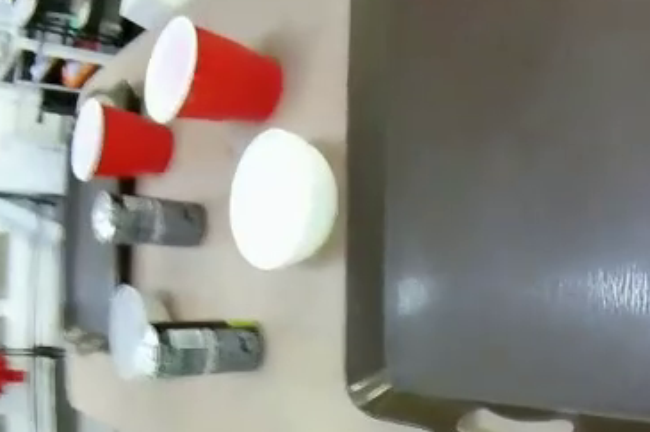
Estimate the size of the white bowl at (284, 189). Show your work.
Physical size ≈ 10.9 cm
Edge pixels: (284, 130), (284, 265)
Apparent size = 265 − 130 = 135 px
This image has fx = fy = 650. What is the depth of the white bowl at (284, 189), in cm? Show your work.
Depth = focal length × physical size / apparent size = 650 × 10.9 / 135 = 52.5 cm
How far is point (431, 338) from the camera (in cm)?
45.3
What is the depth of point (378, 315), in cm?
48.7
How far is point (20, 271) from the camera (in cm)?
371.7
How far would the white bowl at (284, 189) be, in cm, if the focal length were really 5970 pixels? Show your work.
Depth = focal length × physical size / apparent size = 5970 × 10.9 / 135 = 482.0 cm
